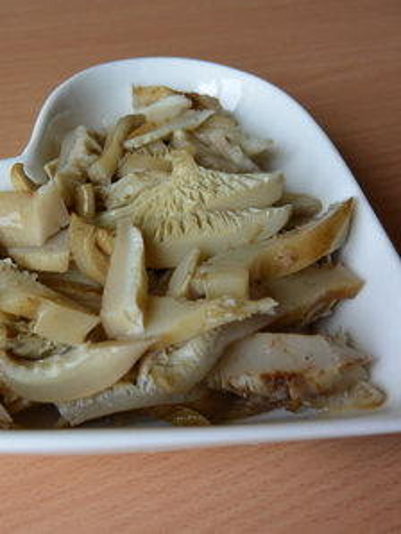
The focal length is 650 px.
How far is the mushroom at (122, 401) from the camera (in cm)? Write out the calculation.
Opposite edges: (61, 418), (206, 387)
Physical span ≈ 4.4 cm
Apparent span = √((206 - 61)² + (418 - 387)²) = 148 px
Distance from the camera = focal length × physical span / apparent span = 650 × 4.4 / 148 = 19.3 cm
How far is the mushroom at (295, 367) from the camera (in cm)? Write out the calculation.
Opposite edges: (207, 384), (382, 391)
Physical span ≈ 5.3 cm
Apparent span = √((382 - 207)² + (391 - 384)²) = 175 px
Distance from the camera = focal length × physical span / apparent span = 650 × 5.3 / 175 = 19.7 cm
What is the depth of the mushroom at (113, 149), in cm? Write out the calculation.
Opposite edges: (134, 114), (95, 183)
Physical span ≈ 3.2 cm
Apparent span = √((134 - 95)² + (183 - 114)²) = 79 px
Distance from the camera = focal length × physical span / apparent span = 650 × 3.2 / 79 = 26.3 cm
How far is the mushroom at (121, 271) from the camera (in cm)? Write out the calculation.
Opposite edges: (129, 219), (114, 339)
Physical span ≈ 4.0 cm
Apparent span = √((129 - 114)² + (339 - 219)²) = 121 px
Distance from the camera = focal length × physical span / apparent span = 650 × 4.0 / 121 = 21.5 cm
